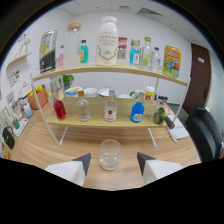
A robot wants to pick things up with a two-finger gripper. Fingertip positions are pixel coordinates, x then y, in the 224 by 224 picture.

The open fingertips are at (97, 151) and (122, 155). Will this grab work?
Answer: Yes

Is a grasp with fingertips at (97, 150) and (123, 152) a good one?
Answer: Yes

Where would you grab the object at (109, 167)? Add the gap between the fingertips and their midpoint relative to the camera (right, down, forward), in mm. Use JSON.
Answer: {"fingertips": [[96, 150], [124, 153]], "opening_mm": 83, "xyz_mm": [-5, 120, 244]}

